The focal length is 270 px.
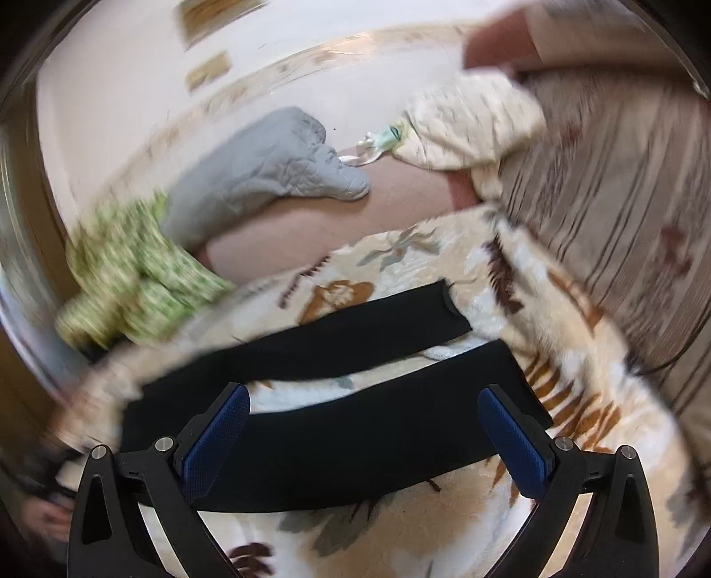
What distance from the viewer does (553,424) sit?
0.462 ft

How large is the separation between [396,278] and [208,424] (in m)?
0.322

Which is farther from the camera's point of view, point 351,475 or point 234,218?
point 234,218

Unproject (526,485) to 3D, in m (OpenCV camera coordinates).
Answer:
(0.052, 0.057, 0.060)

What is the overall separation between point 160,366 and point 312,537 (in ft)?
1.506

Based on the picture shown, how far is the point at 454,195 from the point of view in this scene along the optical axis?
0.556 m

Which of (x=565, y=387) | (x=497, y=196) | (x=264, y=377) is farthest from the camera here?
(x=497, y=196)

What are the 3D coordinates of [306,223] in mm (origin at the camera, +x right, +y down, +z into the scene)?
(-126, -186, 596)

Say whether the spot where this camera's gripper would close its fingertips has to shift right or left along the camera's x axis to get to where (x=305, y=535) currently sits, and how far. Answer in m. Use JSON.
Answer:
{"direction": "left", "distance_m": 0.041}

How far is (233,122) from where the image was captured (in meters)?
0.682

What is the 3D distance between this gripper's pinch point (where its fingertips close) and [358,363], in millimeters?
141

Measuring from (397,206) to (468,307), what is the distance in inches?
14.69

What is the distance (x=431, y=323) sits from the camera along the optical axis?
0.891 feet

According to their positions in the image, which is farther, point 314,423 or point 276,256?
point 276,256

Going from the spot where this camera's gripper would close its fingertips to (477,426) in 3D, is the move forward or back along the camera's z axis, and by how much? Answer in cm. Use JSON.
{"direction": "forward", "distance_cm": 4.0}

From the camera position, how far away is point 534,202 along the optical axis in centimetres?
37.3

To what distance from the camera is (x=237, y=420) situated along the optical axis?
0.096m

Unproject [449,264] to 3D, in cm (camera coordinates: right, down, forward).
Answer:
(11.6, -5.4, 34.8)

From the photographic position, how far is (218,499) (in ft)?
0.560

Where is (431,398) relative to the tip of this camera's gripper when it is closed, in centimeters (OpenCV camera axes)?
(5.4, 3.8, 7.5)

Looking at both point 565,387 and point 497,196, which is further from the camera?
point 497,196

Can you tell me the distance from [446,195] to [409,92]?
318mm

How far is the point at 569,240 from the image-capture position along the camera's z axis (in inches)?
11.25

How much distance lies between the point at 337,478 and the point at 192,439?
0.463 feet

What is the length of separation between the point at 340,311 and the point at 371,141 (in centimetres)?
43.5

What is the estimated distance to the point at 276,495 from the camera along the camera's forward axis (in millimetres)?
171

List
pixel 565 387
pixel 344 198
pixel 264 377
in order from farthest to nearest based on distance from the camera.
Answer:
pixel 344 198, pixel 264 377, pixel 565 387
